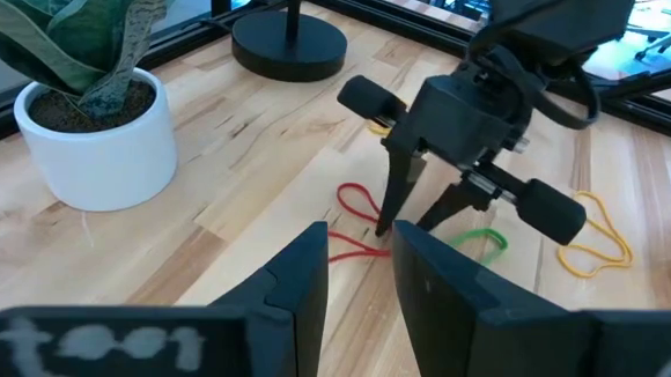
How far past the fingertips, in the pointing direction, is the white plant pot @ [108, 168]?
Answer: The white plant pot @ [108, 168]: 0.149 metres.
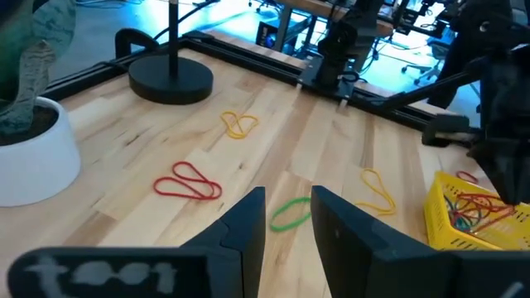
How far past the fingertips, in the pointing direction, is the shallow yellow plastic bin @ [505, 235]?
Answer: The shallow yellow plastic bin @ [505, 235]: 0.216 metres.
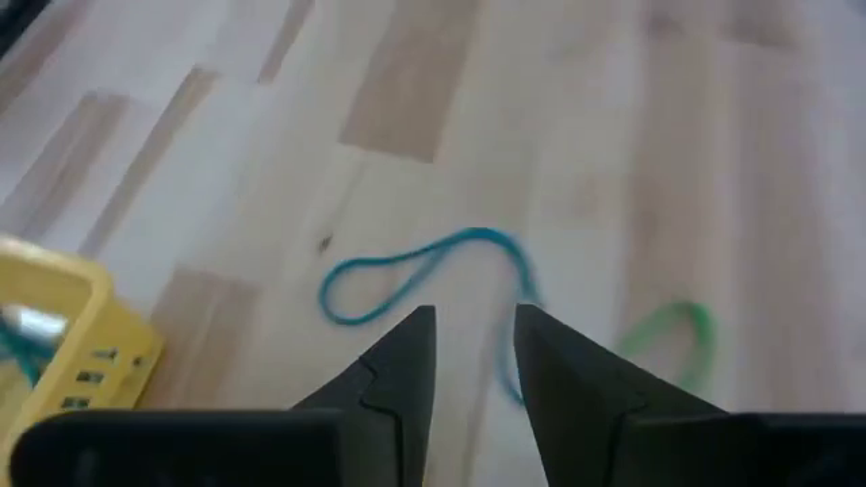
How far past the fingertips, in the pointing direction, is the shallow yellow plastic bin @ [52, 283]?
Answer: The shallow yellow plastic bin @ [52, 283]: 0.020 metres.
